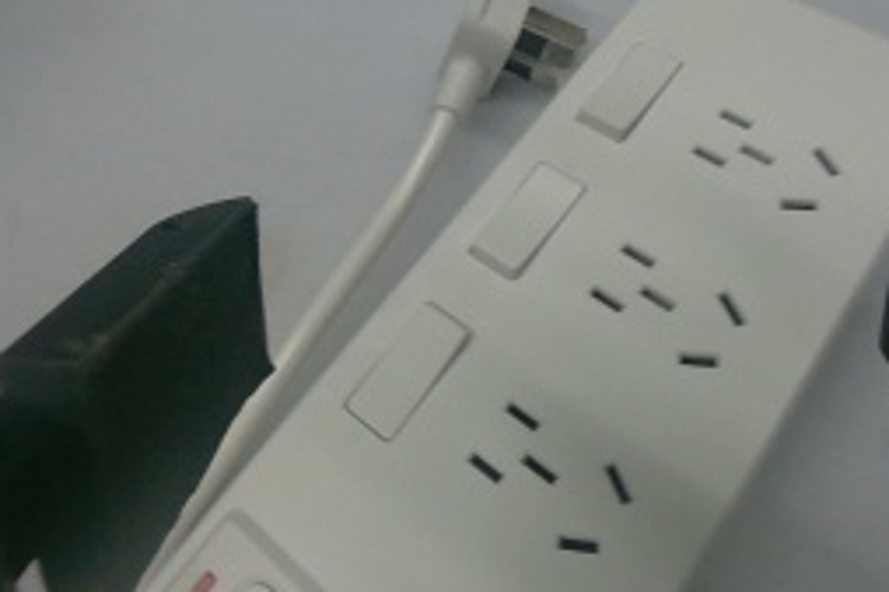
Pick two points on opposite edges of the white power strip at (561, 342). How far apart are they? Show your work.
Actual size ≈ 8.4 cm
Opposite edges: (438, 240), (740, 491)
Size in the image = √((740 − 438)² + (491 − 240)²) = 393 px
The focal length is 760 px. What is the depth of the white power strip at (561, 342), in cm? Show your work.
Distance from the camera = focal length × actual size ÷ size in the image = 760 × 8.4 ÷ 393 = 16.2 cm
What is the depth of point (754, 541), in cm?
16.3
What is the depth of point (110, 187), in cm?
23.3
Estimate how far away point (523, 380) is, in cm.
16.2
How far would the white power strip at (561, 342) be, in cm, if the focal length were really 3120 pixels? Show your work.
Distance from the camera = focal length × actual size ÷ size in the image = 3120 × 8.4 ÷ 393 = 66.7 cm
